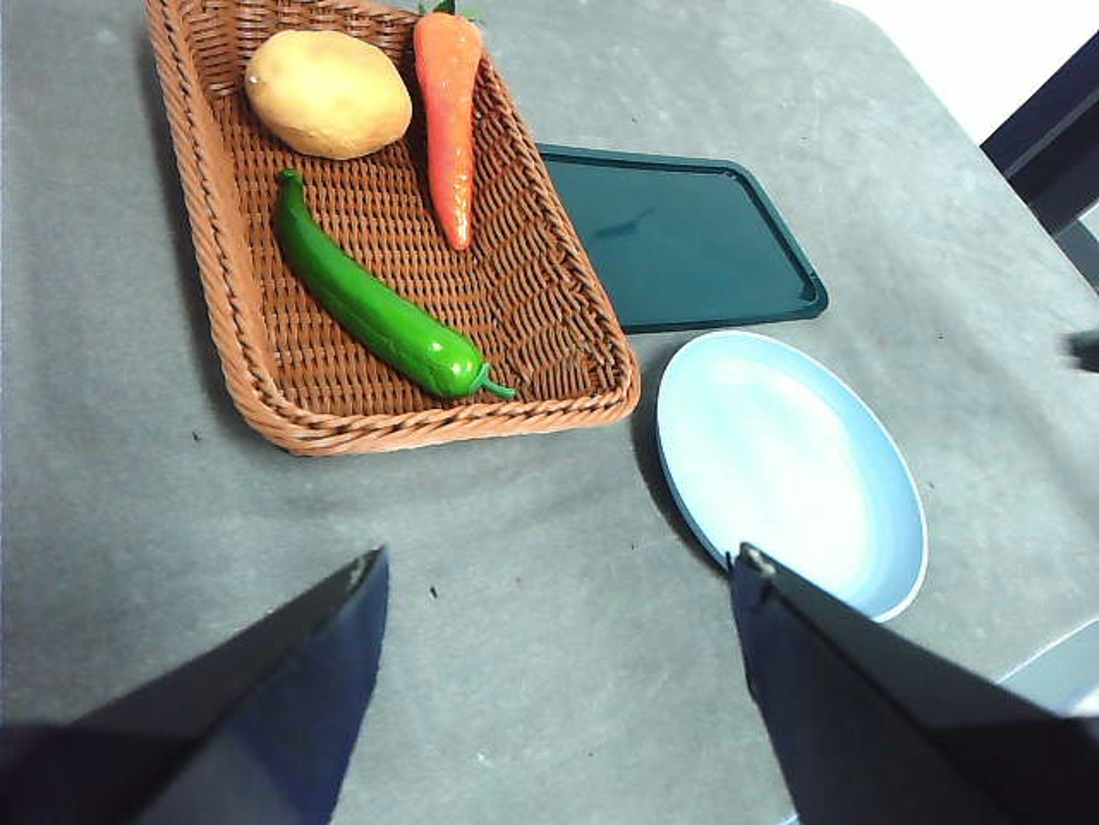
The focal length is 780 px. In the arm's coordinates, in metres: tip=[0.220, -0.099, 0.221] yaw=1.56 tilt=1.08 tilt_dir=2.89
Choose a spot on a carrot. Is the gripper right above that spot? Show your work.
Carrot: pixel (450, 112)
Going straight down, the gripper lands at: (324, 819)
Error right in the image ≈ -0.008 m, after correcting for the viewing angle (in raw pixels, the point is right of the landing spot)
Error up in the image ≈ 0.349 m
Image right, in the arm's axes = (cos(yaw), sin(yaw)) = (cos(1.56), sin(1.56)) = (0.011, 1.000)
Image up, in the arm's axes = (-sin(yaw), cos(yaw)) = (-1.000, 0.011)
Move = error right × image right + error up × image up = -0.008 × (0.011, 1.000) + 0.349 × (-1.000, 0.011) = (-0.349, -0.004) m
Goal = tip + move = (0.220, -0.099) + (-0.349, -0.004) = (-0.129, -0.103) m
Length of the move = √((-0.349)² + (-0.004)²) = 0.349 m
Lined up (within 0.02 m)? 0.349 ≥ 0.02, so no
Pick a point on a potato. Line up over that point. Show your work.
Potato: pixel (328, 90)
Going straight down, the gripper lands at: (324, 819)
Error right in the image ≈ -0.071 m
Error up in the image ≈ 0.315 m
Image right, in the arm's axes = (cos(yaw), sin(yaw)) = (cos(1.56), sin(1.56)) = (0.011, 1.000)
Image up, in the arm's axes = (-sin(yaw), cos(yaw)) = (-1.000, 0.011)
Move = error right × image right + error up × image up = -0.071 × (0.011, 1.000) + 0.315 × (-1.000, 0.011) = (-0.316, -0.068) m
Goal = tip + move = (0.220, -0.099) + (-0.316, -0.068) = (-0.096, -0.167) m
Length of the move = √((-0.316)² + (-0.068)²) = 0.323 m
Lined up before the move (within 0.02 m)? 0.323 ≥ 0.02, so no
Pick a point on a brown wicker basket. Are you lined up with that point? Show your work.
Brown wicker basket: pixel (208, 293)
Going straight down, the gripper lands at: (324, 819)
Error right in the image ≈ -0.089 m
Error up in the image ≈ 0.166 m
Image right, in the arm's axes = (cos(yaw), sin(yaw)) = (cos(1.56), sin(1.56)) = (0.011, 1.000)
Image up, in the arm's axes = (-sin(yaw), cos(yaw)) = (-1.000, 0.011)
Move = error right × image right + error up × image up = -0.089 × (0.011, 1.000) + 0.166 × (-1.000, 0.011) = (-0.167, -0.087) m
Goal = tip + move = (0.220, -0.099) + (-0.167, -0.087) = (0.053, -0.186) m
Length of the move = √((-0.167)² + (-0.087)²) = 0.188 m
Lined up (within 0.02 m)? 0.188 ≥ 0.02, so no
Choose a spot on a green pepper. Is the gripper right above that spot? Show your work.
Green pepper: pixel (370, 310)
Going straight down, the gripper lands at: (324, 819)
Error right in the image ≈ -0.026 m, after correcting for the viewing angle (in raw pixels, the point is right of the landing spot)
Error up in the image ≈ 0.205 m
Image right, in the arm's axes = (cos(yaw), sin(yaw)) = (cos(1.56), sin(1.56)) = (0.011, 1.000)
Image up, in the arm's axes = (-sin(yaw), cos(yaw)) = (-1.000, 0.011)
Move = error right × image right + error up × image up = -0.026 × (0.011, 1.000) + 0.205 × (-1.000, 0.011) = (-0.205, -0.024) m
Goal = tip + move = (0.220, -0.099) + (-0.205, -0.024) = (0.015, -0.123) m
Length of the move = √((-0.205)² + (-0.024)²) = 0.206 m
Lined up (within 0.02 m)? 0.206 ≥ 0.02, so no
